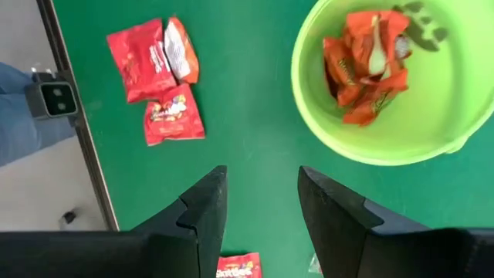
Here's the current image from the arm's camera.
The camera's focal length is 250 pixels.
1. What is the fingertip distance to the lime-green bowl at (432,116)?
Around 0.188 m
